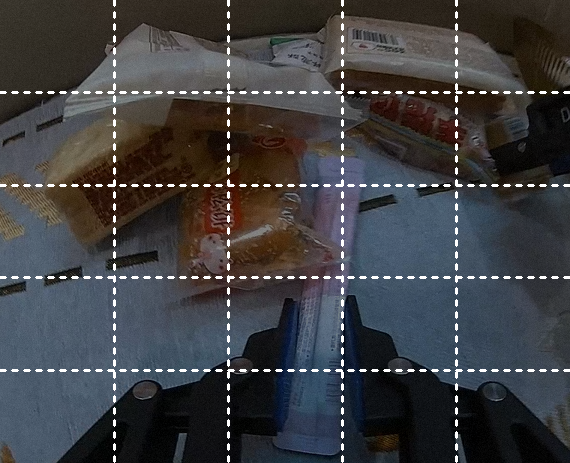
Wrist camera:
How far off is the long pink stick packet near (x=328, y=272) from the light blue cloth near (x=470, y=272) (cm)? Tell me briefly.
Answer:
The distance is about 7.5 centimetres.
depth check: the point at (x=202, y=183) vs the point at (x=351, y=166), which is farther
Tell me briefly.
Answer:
It would be the point at (x=351, y=166).
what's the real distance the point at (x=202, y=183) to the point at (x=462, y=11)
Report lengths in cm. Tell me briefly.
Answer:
The distance is about 30.7 centimetres.
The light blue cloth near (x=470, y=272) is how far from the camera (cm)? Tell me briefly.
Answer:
Roughly 13.6 centimetres from the viewpoint.
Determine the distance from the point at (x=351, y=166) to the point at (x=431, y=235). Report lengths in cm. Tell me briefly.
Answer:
Just about 5.6 centimetres.
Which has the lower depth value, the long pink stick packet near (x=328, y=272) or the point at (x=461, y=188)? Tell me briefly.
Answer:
Going with the long pink stick packet near (x=328, y=272).
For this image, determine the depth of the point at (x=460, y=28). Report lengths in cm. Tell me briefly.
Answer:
The camera is 23.7 centimetres from the point at (x=460, y=28).
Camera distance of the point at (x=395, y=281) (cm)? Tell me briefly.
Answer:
Roughly 13.5 centimetres.
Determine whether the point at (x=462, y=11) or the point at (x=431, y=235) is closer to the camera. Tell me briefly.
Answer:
I'd say the point at (x=431, y=235).
